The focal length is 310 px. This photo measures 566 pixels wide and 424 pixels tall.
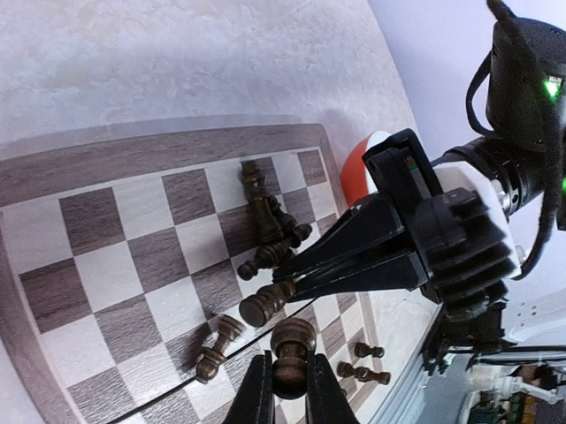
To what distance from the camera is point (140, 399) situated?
13.7 cm

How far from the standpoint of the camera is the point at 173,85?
0.690 feet

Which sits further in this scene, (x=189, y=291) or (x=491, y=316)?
(x=491, y=316)

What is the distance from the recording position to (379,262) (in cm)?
15.1

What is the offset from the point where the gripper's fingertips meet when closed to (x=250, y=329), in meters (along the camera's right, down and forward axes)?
(-0.023, 0.027, 0.103)

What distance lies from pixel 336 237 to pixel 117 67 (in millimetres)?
182

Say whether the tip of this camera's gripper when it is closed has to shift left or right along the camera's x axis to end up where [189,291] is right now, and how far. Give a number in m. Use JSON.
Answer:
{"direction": "left", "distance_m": 0.056}

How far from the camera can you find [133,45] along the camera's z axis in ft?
0.614

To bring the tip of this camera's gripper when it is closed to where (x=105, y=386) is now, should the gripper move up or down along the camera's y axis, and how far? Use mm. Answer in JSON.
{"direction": "down", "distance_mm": 39}

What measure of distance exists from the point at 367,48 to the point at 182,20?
0.361 meters

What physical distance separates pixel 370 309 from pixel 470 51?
1.863ft

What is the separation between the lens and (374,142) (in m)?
0.298

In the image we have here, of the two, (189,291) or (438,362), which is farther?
(438,362)

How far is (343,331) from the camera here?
0.268 meters

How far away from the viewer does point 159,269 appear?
16.2 centimetres

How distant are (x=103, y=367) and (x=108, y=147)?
117 mm

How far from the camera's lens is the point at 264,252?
0.655 ft

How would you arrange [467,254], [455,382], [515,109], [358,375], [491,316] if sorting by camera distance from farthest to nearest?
[455,382]
[491,316]
[358,375]
[515,109]
[467,254]

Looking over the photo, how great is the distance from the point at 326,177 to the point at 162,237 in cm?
16.5

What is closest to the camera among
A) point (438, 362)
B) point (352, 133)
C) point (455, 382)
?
point (352, 133)

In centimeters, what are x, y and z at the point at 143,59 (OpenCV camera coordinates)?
(-10.2, -11.1, 19.3)

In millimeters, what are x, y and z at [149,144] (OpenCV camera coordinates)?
(-78, -39, 167)

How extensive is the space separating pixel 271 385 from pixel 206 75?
0.231 m

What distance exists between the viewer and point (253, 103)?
265 millimetres

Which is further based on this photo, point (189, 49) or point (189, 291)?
point (189, 49)

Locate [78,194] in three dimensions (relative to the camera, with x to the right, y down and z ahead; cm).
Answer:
(-10.4, -0.9, 13.5)

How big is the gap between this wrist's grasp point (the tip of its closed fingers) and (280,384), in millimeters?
19
